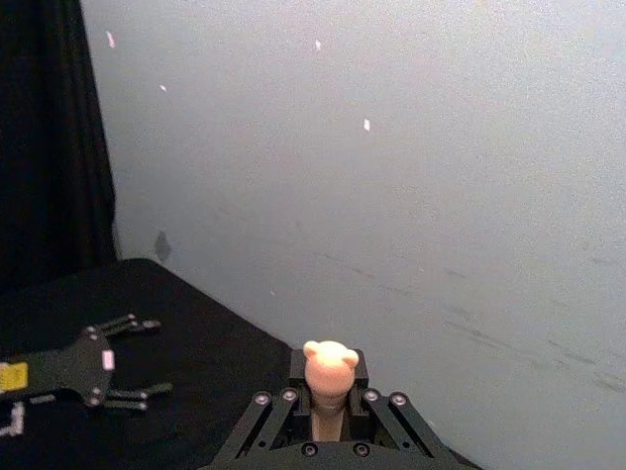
> Depth-wise, which is further back, pixel (428, 212) or pixel (347, 317)?
[A] pixel (347, 317)
[B] pixel (428, 212)
[A]
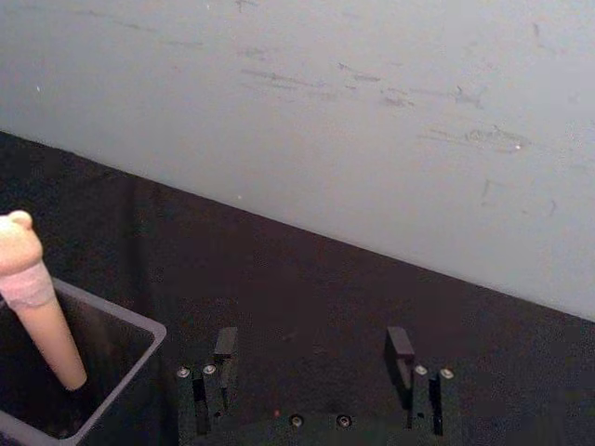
> Depth-wise, which is further back, pixel (21, 175) or pixel (528, 37)?
[A] pixel (21, 175)
[B] pixel (528, 37)
[A]
